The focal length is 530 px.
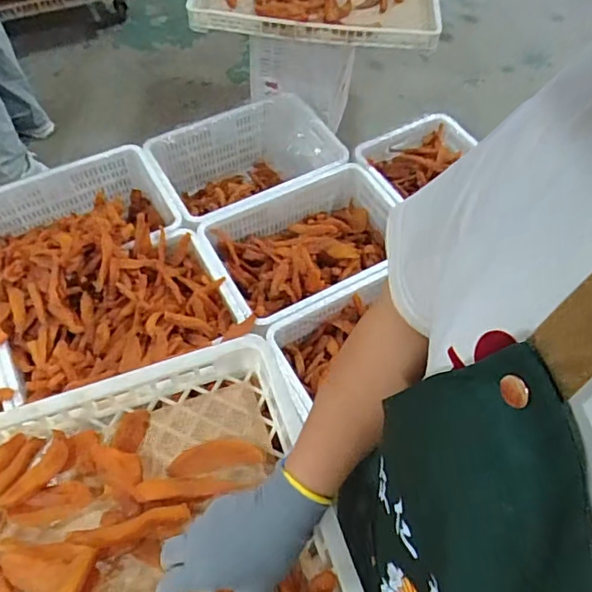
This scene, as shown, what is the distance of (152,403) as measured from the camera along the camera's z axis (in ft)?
1.934

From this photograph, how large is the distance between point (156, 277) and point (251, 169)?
0.625m

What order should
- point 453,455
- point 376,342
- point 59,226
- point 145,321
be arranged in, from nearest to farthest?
point 453,455 → point 376,342 → point 145,321 → point 59,226

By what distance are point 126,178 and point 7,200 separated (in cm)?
33.4

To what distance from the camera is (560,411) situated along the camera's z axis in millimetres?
216

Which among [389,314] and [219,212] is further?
[219,212]

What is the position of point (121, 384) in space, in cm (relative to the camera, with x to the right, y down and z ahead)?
(-18.7, 9.5, 56.4)

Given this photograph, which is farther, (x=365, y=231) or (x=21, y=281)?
(x=365, y=231)

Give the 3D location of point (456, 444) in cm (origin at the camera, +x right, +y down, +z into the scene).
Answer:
(7.8, 7.2, 25.5)

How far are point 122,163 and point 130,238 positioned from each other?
1.123 feet

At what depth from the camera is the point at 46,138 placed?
188.6 cm

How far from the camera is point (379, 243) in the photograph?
1524 millimetres

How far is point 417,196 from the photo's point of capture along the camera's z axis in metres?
0.427

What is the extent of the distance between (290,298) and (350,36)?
2.295 feet

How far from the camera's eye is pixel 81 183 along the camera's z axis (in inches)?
61.18

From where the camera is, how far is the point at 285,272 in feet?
4.355

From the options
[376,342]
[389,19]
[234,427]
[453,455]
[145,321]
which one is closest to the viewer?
[453,455]

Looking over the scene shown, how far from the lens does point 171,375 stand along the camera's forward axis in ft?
1.913

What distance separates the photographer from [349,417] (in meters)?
0.436

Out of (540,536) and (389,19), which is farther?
(389,19)

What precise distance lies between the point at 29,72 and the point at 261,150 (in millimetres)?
912

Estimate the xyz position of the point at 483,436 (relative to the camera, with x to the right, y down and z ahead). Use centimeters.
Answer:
(8.5, 6.4, 24.1)

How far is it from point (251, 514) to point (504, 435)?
0.288m
